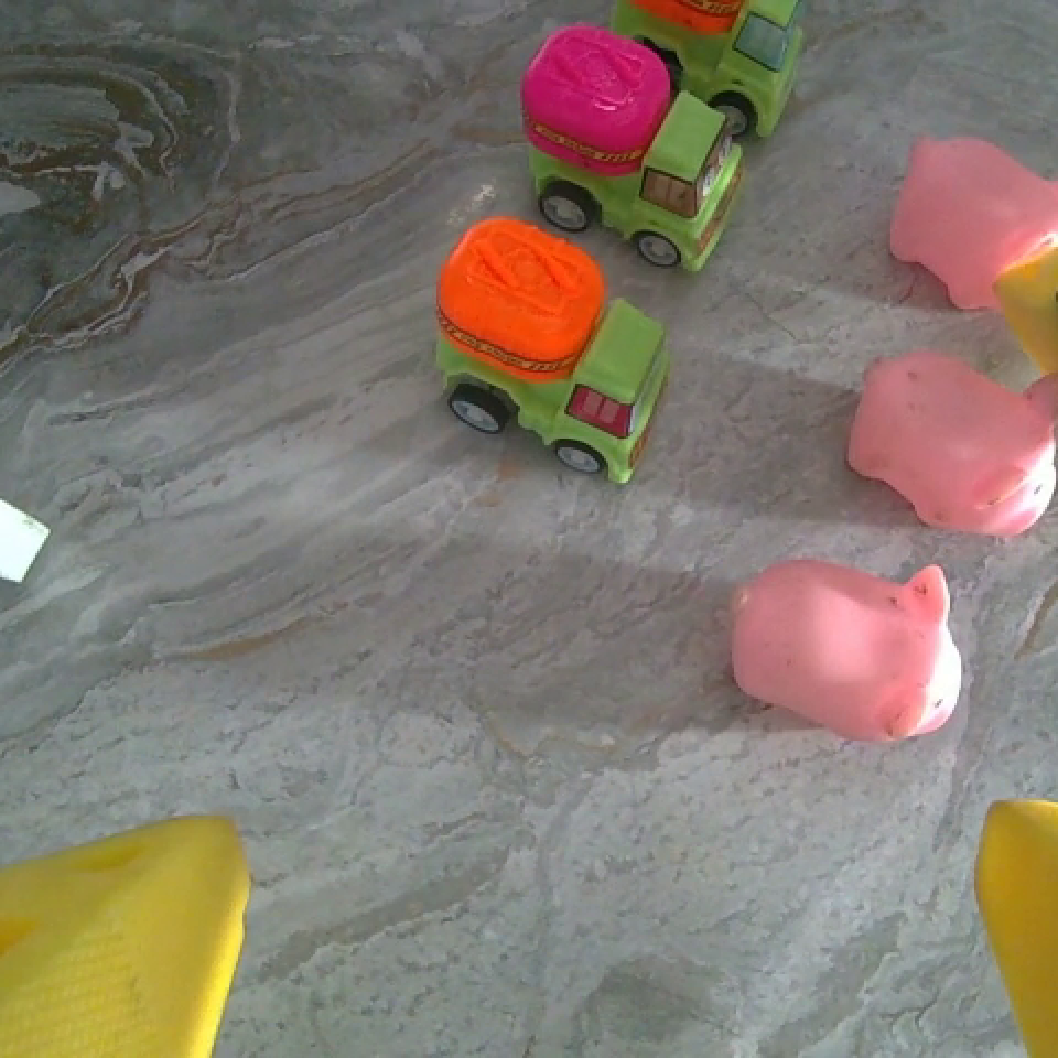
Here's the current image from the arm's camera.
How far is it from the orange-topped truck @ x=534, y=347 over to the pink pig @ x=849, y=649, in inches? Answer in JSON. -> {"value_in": 3.1}
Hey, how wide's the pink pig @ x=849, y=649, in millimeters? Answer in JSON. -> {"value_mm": 42}
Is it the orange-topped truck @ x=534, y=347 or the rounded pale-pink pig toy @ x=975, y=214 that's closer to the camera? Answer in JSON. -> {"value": "orange-topped truck"}
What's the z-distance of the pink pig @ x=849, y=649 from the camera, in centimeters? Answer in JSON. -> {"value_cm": 15.6}
